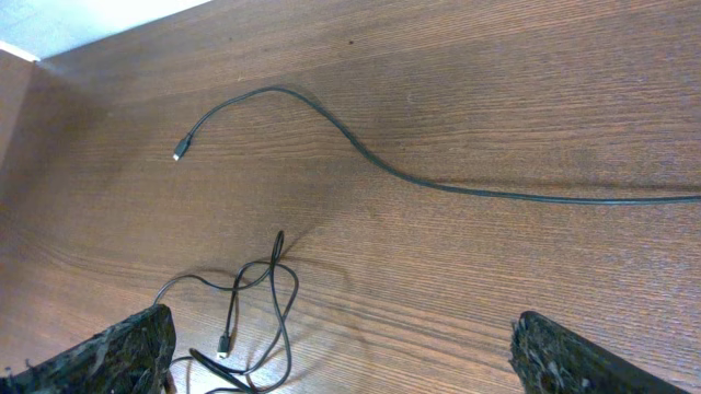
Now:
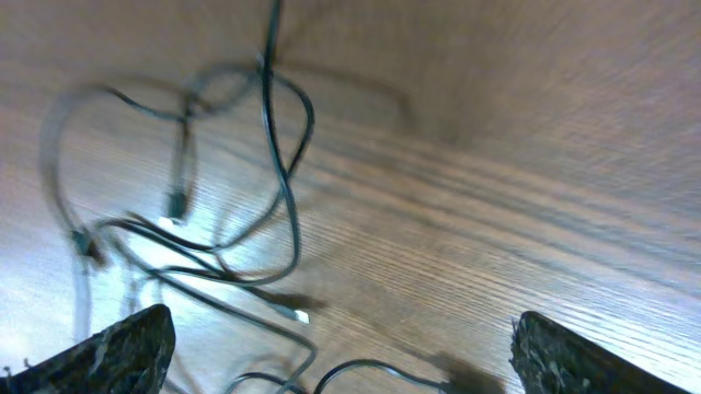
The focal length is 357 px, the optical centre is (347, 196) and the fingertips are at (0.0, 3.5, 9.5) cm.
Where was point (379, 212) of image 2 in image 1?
[338, 337]
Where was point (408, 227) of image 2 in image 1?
[353, 344]
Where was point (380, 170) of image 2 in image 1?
[337, 312]
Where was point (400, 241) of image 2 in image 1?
[350, 354]
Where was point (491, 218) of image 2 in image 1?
[394, 334]
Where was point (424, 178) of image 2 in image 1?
[359, 315]
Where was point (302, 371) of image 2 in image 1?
out of view
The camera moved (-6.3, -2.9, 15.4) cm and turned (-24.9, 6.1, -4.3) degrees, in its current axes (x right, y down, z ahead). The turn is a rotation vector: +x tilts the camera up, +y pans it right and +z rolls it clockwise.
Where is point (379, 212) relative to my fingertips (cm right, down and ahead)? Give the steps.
In image 1: (338, 337)
Lens distortion: small
Corrected for the turn = (338, 337) rotated by (24.9, -6.1, 4.3) degrees = (297, 173)
Disparity in x = 297 - 379 = -82 px
Pixels from centre = 297 - 347 = -50 px
Depth = (focal length * move right - pixels from centre * move ahead) / disparity = (357 * (-6.3) - (-50) * 15.4) / (-82) = (-2249.1 - (-770)) / (-82) = -1479.1 / (-82) = 18.0 cm
Right of the camera = (x - centre x) * depth / focal length = (379 - 347) * 18.0 / 357 = 1.6 cm
Down from the camera = (y - centre y) * depth / focal length = (212 - 196) * 18.0 / 357 = 0.8 cm
Offset = (right, down, depth) - fingertips = (1.6, 0.8, 18.0) - (0.0, 3.5, 9.5) = (1.6, -2.7, 8.5) cm
Would closing now pinch that exact spot? no
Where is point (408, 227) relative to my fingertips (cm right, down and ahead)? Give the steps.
In image 1: (353, 344)
Lens distortion: small
Corrected for the turn = (353, 344) rotated by (24.9, -6.1, 4.3) degrees = (311, 180)
Disparity in x = 311 - 408 = -97 px
Pixels from centre = 311 - 347 = -36 px
Depth = (focal length * move right - pixels from centre * move ahead) / disparity = (357 * (-6.3) - (-36) * 15.4) / (-97) = (-2249.1 - (-554.4)) / (-97) = -1694.7 / (-97) = 17.5 cm
Right of the camera = (x - centre x) * depth / focal length = (408 - 347) * 17.5 / 357 = 3.0 cm
Down from the camera = (y - centre y) * depth / focal length = (227 - 196) * 17.5 / 357 = 1.5 cm
Offset = (right, down, depth) - fingertips = (3.0, 1.5, 17.5) - (0.0, 3.5, 9.5) = (3.0, -2.0, 8.0) cm
Would closing now pinch that exact spot? no
